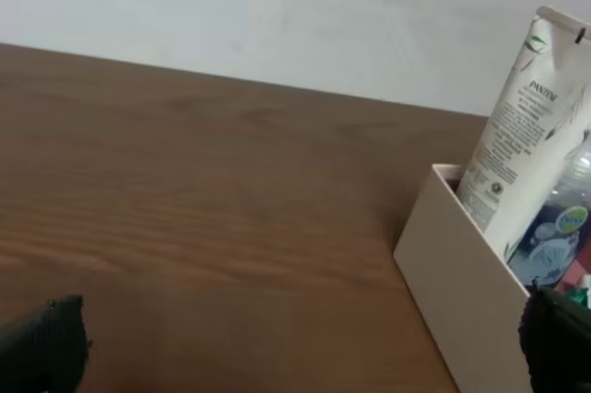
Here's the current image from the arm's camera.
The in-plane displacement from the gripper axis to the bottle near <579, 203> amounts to 0.195 meters to the right and 0.096 meters down.
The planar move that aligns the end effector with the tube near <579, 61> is 0.153 meters to the right and 0.009 meters up.
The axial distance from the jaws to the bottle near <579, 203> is 0.195 meters.
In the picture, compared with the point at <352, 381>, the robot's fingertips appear higher.
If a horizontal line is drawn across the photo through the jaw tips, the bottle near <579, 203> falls above it.
